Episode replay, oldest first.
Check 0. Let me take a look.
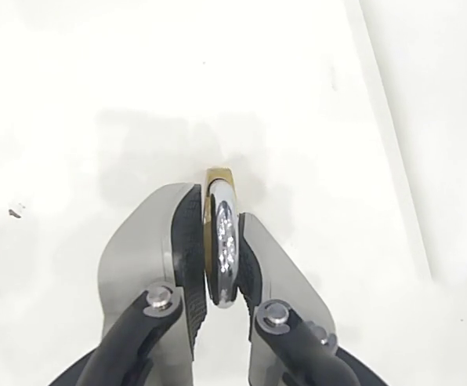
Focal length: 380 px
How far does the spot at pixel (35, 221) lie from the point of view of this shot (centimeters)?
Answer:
About 14.9 cm.
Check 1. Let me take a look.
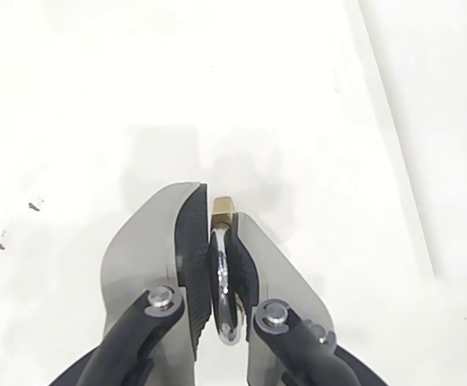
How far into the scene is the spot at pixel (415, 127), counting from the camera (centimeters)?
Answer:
About 16.8 cm.
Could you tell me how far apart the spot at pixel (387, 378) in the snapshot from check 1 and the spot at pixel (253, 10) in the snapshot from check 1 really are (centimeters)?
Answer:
About 18.6 cm.
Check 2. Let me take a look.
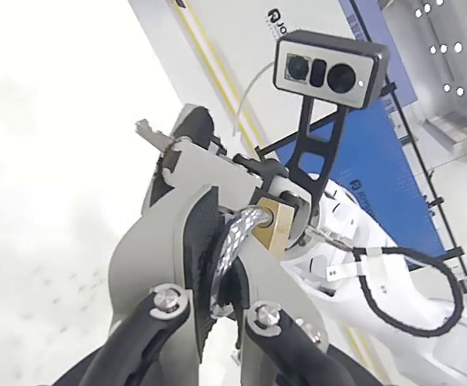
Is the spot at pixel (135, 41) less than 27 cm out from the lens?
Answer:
No.
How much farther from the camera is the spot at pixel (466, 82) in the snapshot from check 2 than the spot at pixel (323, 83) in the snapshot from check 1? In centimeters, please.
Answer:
651.6 cm.
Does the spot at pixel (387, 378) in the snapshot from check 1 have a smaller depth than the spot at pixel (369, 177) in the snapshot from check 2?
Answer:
Yes.
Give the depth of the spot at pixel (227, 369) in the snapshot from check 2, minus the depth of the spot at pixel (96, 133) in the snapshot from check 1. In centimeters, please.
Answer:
35.5 cm.
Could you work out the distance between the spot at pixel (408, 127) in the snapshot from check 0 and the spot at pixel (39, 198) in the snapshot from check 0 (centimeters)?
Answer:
About 15.6 cm.
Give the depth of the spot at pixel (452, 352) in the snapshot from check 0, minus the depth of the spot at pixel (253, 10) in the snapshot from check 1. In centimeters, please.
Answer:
2.8 cm.
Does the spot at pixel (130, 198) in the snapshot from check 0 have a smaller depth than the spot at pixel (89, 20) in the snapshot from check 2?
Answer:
Yes.
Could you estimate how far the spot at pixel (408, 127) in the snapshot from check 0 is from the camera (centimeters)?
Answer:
About 16.2 cm.
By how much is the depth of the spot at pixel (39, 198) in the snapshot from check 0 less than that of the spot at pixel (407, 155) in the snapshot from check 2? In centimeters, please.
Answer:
293.8 cm.
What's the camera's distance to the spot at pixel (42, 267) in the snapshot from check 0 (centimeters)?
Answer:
About 15.3 cm.
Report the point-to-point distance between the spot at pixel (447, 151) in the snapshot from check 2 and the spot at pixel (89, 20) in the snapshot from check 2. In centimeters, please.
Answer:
About 680.8 cm.
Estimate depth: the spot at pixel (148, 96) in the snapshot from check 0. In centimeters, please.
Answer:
About 14.8 cm.
